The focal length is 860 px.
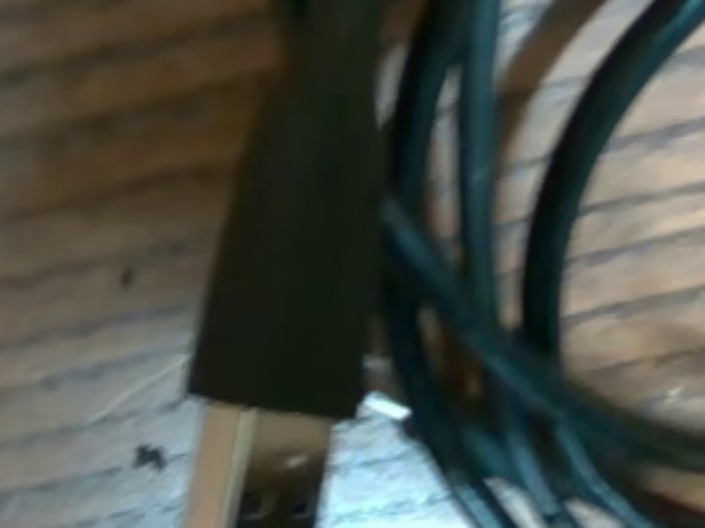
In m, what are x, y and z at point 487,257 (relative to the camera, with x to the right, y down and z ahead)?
(0.016, -0.001, 0.101)

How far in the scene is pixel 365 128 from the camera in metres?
0.07

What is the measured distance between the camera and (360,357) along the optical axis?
70mm

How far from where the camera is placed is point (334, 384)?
6.8 centimetres

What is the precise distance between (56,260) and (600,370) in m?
0.07

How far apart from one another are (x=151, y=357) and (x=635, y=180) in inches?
2.50

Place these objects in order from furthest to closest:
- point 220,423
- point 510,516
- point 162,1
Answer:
point 510,516, point 162,1, point 220,423

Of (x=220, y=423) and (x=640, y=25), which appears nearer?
(x=220, y=423)

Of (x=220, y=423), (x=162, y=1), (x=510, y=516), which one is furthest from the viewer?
(x=510, y=516)

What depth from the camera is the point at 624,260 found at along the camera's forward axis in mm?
109

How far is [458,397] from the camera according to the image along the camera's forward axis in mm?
109

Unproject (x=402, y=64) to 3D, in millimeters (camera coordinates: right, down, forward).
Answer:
(6, -23, 98)

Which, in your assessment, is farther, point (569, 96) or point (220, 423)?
point (569, 96)

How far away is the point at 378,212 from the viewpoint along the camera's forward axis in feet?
0.24

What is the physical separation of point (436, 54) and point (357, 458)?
2.06 inches

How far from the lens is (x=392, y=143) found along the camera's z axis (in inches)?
3.87

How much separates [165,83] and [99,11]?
0.01 meters

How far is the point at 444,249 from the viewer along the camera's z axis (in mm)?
105

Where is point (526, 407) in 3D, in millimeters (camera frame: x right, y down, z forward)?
(22, 18, 107)

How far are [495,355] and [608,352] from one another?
20mm

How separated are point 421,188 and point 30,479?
61 millimetres

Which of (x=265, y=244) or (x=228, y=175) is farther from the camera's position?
(x=228, y=175)

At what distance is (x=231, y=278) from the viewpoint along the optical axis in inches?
2.64
